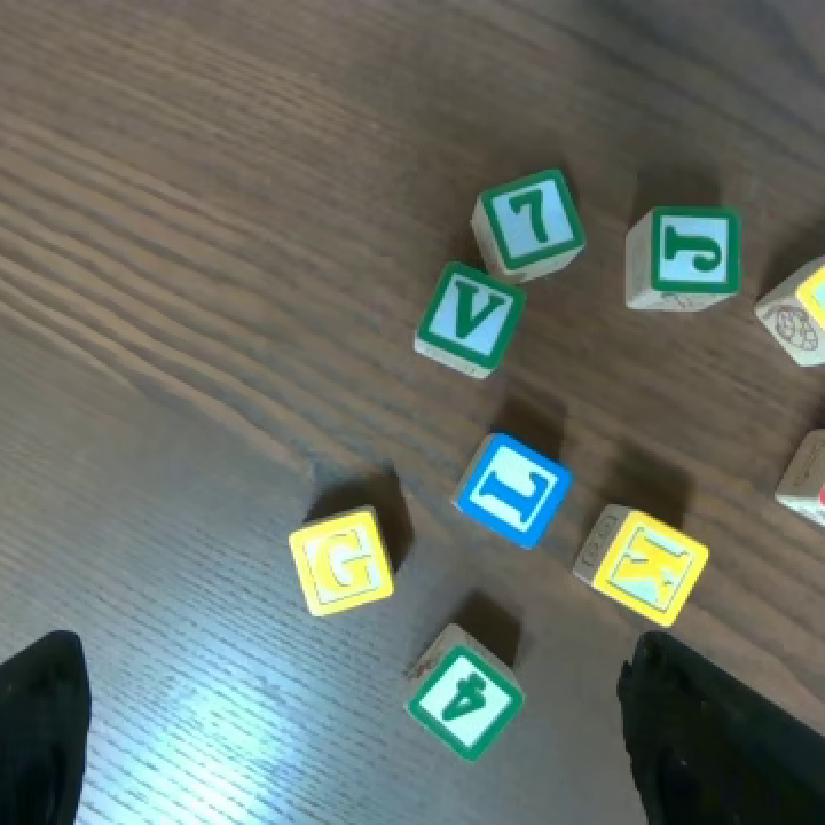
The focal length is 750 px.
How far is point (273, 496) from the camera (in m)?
0.288
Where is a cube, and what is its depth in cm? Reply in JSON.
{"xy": [523, 218], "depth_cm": 25.8}
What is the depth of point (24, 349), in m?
0.298
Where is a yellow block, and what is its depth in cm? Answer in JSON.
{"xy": [340, 560], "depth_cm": 25.5}
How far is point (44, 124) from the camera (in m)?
0.303
